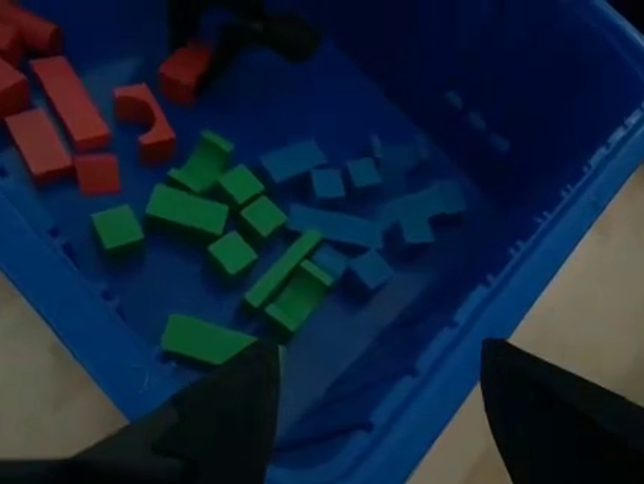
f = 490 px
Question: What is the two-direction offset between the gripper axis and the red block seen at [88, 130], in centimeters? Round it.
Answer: 21 centimeters to the left and 3 centimeters up

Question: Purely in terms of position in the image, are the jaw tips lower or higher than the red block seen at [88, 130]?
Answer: lower

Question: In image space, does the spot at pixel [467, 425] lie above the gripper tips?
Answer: no

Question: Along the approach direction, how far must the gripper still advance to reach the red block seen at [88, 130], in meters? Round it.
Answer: 0.31 meters

